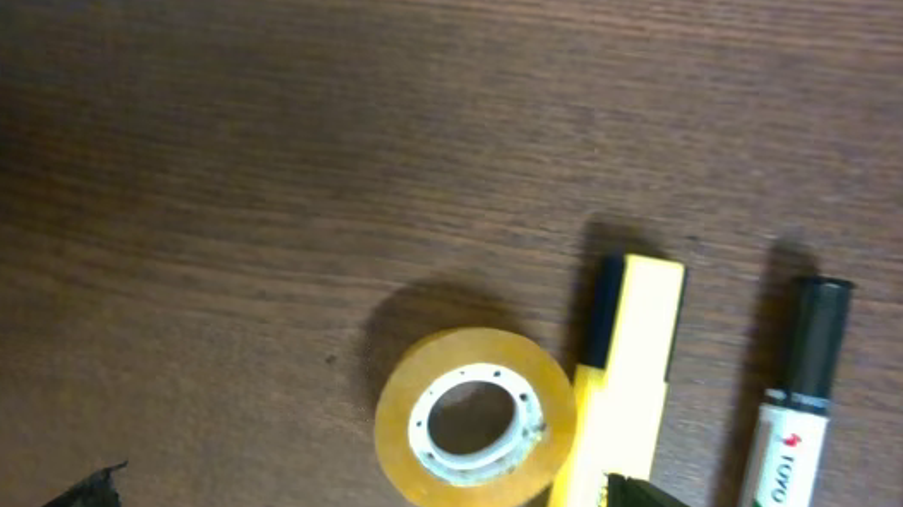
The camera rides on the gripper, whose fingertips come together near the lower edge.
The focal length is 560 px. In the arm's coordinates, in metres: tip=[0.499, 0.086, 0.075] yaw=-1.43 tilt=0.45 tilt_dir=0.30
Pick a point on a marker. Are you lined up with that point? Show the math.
Marker: pixel (780, 473)
Going straight down, the gripper lands at: (388, 425)
Gap right in the picture ≈ 0.110 m
Gap up in the picture ≈ -0.013 m
Picture right, in the arm's axes = (cos(yaw), sin(yaw)) = (cos(-1.43), sin(-1.43)) = (0.140, -0.990)
Picture up, in the arm's axes = (-sin(yaw), cos(yaw)) = (0.990, 0.140)
Move = gap right × picture right + gap up × picture up = 0.110 × (0.140, -0.990) + (-0.013) × (0.990, 0.140) = (0.003, -0.111) m
New position = tip + move = (0.499, 0.086) + (0.003, -0.111) = (0.502, -0.025) m
Length of the move = √(0.003² + (-0.111)²) = 0.111 m
Lined up (within 0.02 m)? 0.111 ≥ 0.02, so no
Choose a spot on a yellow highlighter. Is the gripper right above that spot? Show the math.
Yellow highlighter: pixel (621, 379)
Going straight down, the gripper lands at: (388, 425)
Gap right in the picture ≈ 0.066 m
Gap up in the picture ≈ 0.014 m
Picture right, in the arm's axes = (cos(yaw), sin(yaw)) = (cos(-1.43), sin(-1.43)) = (0.140, -0.990)
Picture up, in the arm's axes = (-sin(yaw), cos(yaw)) = (0.990, 0.140)
Move = gap right × picture right + gap up × picture up = 0.066 × (0.140, -0.990) + 0.014 × (0.990, 0.140) = (0.023, -0.063) m
New position = tip + move = (0.499, 0.086) + (0.023, -0.063) = (0.522, 0.023) m
Length of the move = √(0.023² + (-0.063)²) = 0.067 m
Lined up (within 0.02 m)? 0.067 ≥ 0.02, so no
